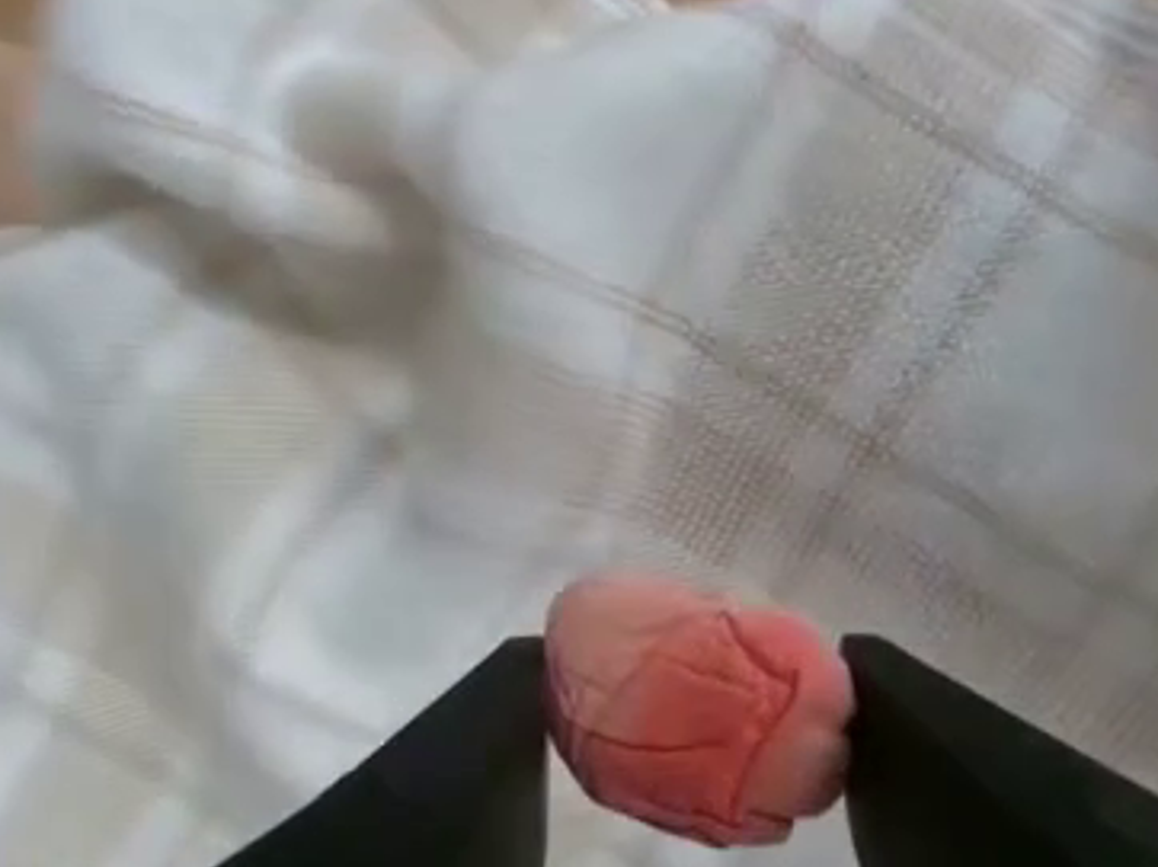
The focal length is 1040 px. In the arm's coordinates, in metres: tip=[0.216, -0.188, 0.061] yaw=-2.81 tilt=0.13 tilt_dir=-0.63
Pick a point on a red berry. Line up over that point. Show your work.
Red berry: pixel (692, 711)
Going straight down, the gripper lands at: (708, 679)
Gap right in the image ~ -0.002 m
Gap up in the image ~ 0.003 m
Image right, in the arm's axes = (cos(yaw), sin(yaw)) = (cos(-2.81), sin(-2.81)) = (-0.946, -0.326)
Image up, in the arm's axes = (-sin(yaw), cos(yaw)) = (0.326, -0.946)
Move = gap right * image right + gap up * image up = -0.002 * (-0.946, -0.326) + 0.003 * (0.326, -0.946) = (0.003, -0.002) m
Target = tip + move = (0.216, -0.188) + (0.003, -0.002) = (0.219, -0.190) m
Length of the move = sqrt(0.003**2 + (-0.002)**2) = 0.004 m
Already lined up (within 0.02 m)? 0.004 < 0.02, so yes
